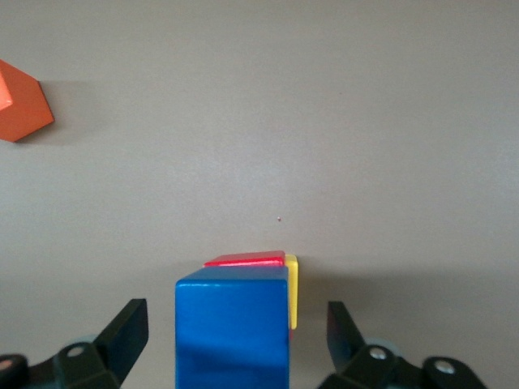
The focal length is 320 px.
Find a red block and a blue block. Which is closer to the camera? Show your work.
Red block: at (26, 113), depth ≈ 28.6 cm
Blue block: at (231, 308), depth ≈ 13.8 cm
Depths: 13.8 < 28.6
Closer to the camera: blue block
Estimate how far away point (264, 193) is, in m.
0.291
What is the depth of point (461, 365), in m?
0.097
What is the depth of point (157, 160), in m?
0.305
